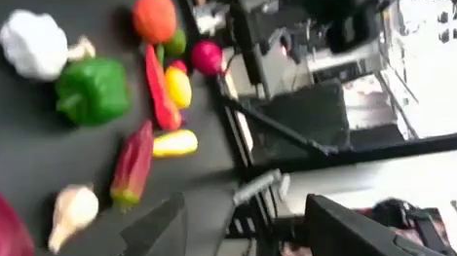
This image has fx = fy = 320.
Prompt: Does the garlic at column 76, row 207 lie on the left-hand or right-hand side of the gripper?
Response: In the photo, the garlic at column 76, row 207 is found to the left of the gripper.

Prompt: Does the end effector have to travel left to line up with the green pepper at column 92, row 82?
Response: Yes

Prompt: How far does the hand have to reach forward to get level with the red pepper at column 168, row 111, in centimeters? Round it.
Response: The axial distance from the jaws to the red pepper at column 168, row 111 is 42 cm.

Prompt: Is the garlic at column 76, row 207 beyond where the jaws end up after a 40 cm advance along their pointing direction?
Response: No

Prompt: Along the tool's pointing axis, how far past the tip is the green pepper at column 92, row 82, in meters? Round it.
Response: Along the tool axis, the green pepper at column 92, row 82 sits beyond the tool tip by 0.23 m.

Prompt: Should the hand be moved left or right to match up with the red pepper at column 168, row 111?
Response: The side of the gripper that the red pepper at column 168, row 111 is on is the left.

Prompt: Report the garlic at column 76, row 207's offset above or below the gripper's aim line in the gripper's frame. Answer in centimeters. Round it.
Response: In gripper coordinates, the vertical correction needed to align with the garlic at column 76, row 207 is 11 cm down.

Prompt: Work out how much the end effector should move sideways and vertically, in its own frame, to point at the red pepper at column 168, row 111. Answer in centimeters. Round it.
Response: The sideways and vertical offset from the gripper's axis to the red pepper at column 168, row 111 is 10 cm left and 6 cm down.

